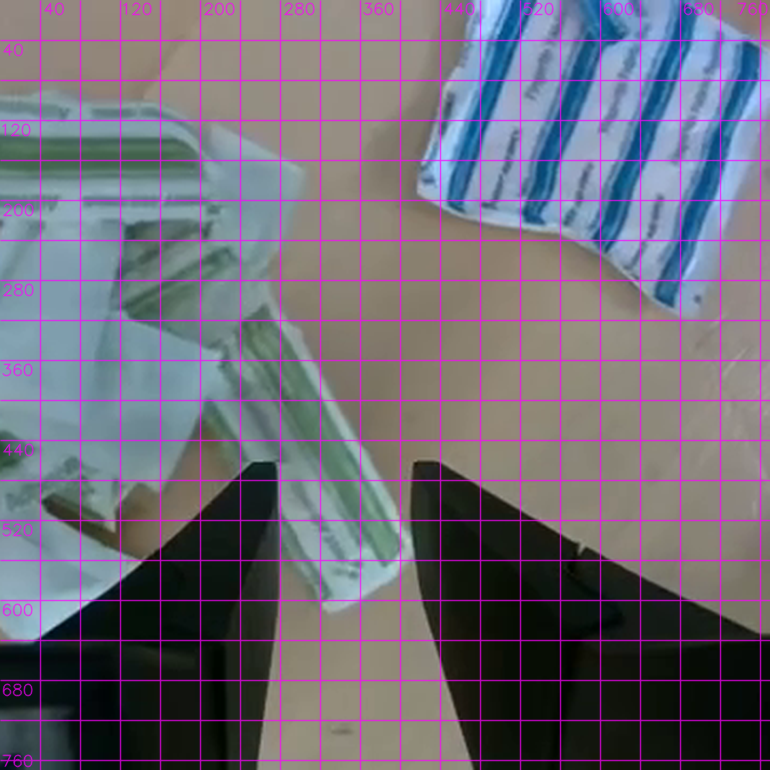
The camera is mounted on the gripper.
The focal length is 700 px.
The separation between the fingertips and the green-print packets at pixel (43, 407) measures 5.0 cm.
